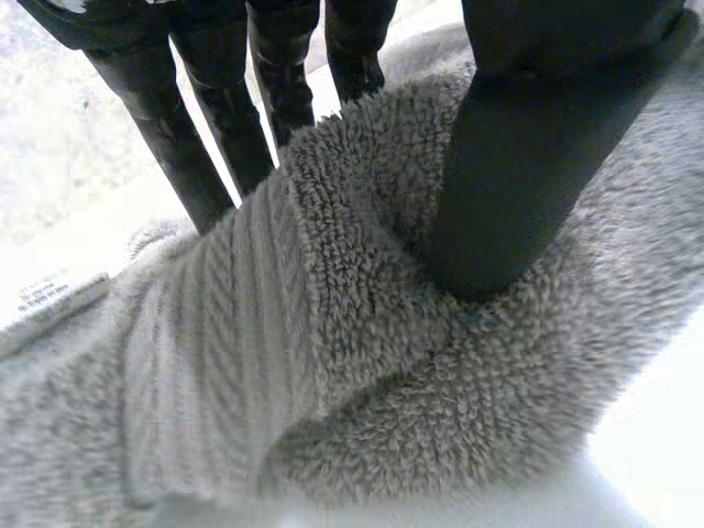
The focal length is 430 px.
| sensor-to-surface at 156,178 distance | 53 cm. |
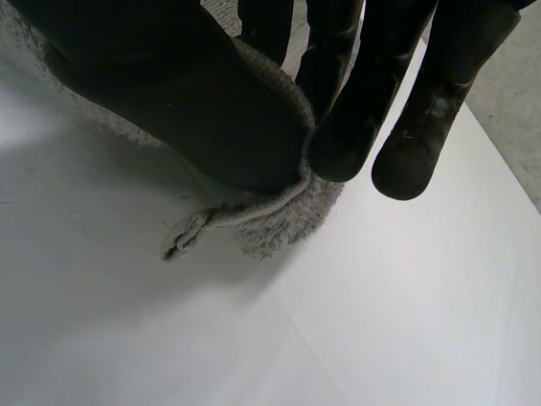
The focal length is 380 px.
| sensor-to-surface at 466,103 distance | 58 cm. |
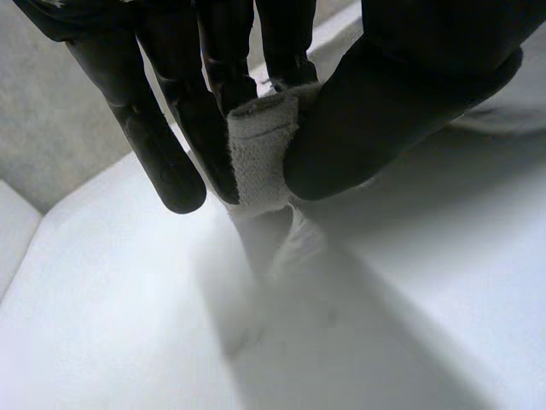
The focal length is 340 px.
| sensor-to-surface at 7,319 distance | 37 cm. |
